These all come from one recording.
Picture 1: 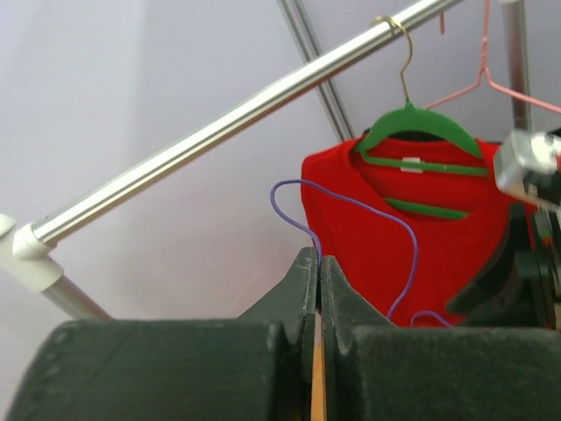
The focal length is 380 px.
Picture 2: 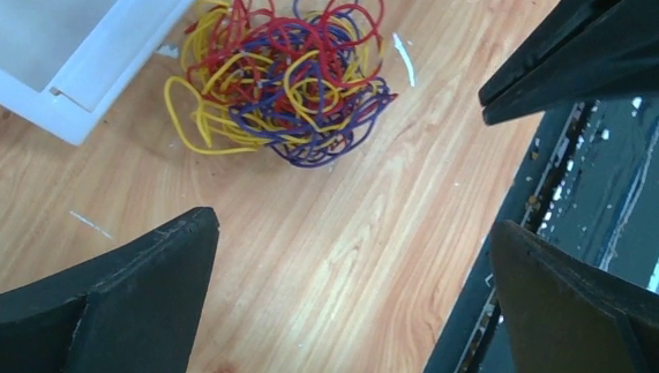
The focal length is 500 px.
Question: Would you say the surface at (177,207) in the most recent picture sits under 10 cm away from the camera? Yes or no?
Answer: No.

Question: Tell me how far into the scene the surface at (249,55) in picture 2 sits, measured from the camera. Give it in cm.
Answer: 23.1

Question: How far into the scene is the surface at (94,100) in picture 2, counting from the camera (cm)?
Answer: 21.3

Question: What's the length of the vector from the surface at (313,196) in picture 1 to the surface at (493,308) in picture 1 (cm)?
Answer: 31.2

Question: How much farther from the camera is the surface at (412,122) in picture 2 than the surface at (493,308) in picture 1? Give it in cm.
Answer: 4.8

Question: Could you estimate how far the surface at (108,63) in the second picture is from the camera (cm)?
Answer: 21.0

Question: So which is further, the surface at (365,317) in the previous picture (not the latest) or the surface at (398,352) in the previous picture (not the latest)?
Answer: surface at (365,317) in the previous picture (not the latest)

